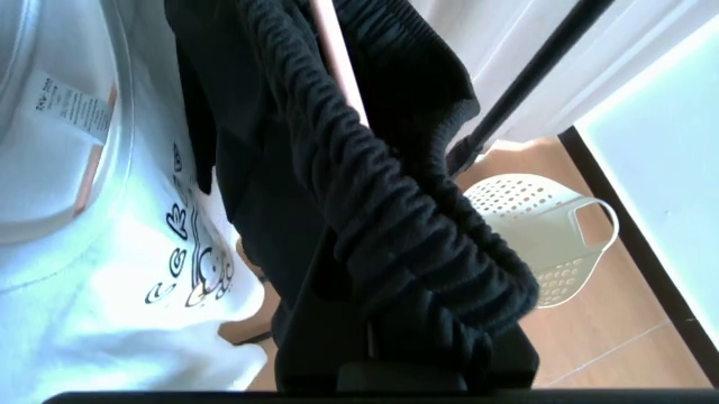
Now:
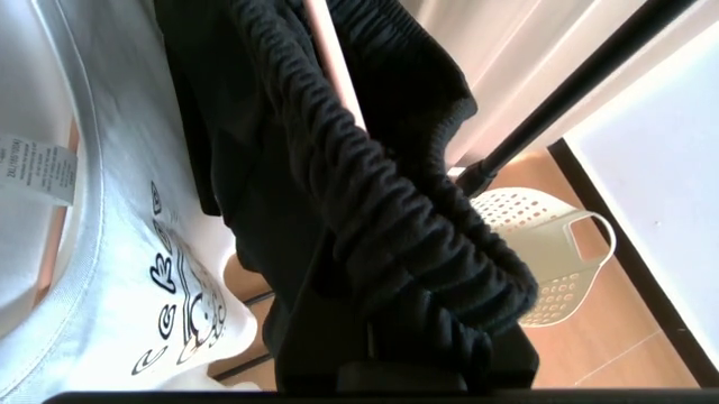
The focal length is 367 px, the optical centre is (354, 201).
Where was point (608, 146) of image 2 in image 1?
[618, 134]
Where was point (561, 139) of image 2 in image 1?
[571, 127]
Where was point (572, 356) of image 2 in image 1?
[576, 342]
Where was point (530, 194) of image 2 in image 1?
[536, 181]
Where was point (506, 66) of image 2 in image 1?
[508, 51]
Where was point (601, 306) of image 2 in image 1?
[607, 294]
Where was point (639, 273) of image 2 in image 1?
[647, 262]
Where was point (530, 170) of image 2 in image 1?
[538, 157]
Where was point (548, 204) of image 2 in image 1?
[554, 191]
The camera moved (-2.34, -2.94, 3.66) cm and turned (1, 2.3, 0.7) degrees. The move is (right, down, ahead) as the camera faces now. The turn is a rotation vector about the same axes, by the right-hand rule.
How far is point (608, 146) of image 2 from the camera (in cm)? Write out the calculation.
In image 1: (618, 134)
Lens distortion: small
Without the rotation = (618, 134) rotated by (-1, -2.3, -0.7) degrees = (595, 139)
Shift in x = 595 − 608 = -13 px
Pixels from centre = 595 − 354 = 241 px
Depth = (focal length × move right − pixels from centre × move ahead) / shift = (367 × (-2.34) − 241 × 3.66) / (-13) = (-858.78 − 882.06) / (-13) = -1740.84 / (-13) = 133.9 cm
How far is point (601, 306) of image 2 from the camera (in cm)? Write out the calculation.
In image 1: (607, 294)
Lens distortion: small
Without the rotation = (607, 294) rotated by (-1, -2.3, -0.7) degrees = (588, 295)
Shift in x = 588 − 601 = -13 px
Pixels from centre = 588 − 354 = 234 px
Depth = (focal length × move right − pixels from centre × move ahead) / shift = (367 × (-2.34) − 234 × 3.66) / (-13) = (-858.78 − 856.44) / (-13) = -1715.22 / (-13) = 131.9 cm
